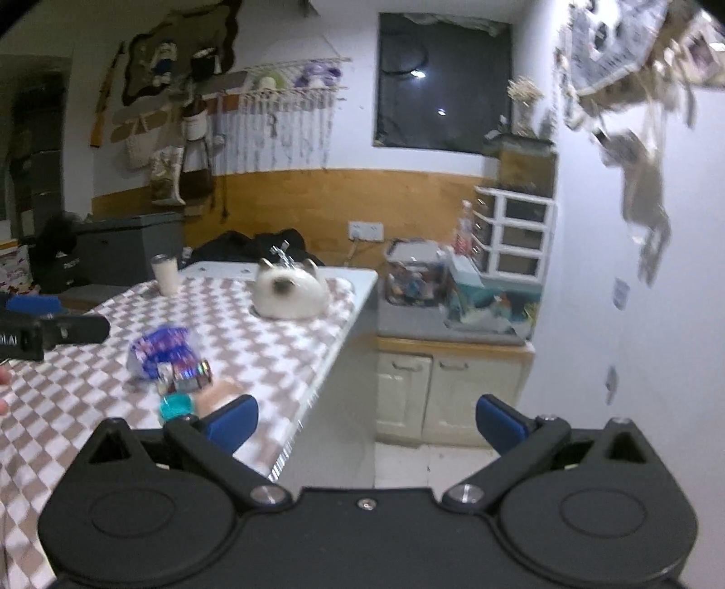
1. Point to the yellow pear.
The camera can't see the yellow pear from here.
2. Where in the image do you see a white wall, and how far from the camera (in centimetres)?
635,363, 50 cm
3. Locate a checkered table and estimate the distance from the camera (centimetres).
281,349, 59 cm
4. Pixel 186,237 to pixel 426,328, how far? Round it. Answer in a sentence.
I'd say 153 cm.
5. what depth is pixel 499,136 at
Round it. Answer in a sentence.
That's 94 cm.
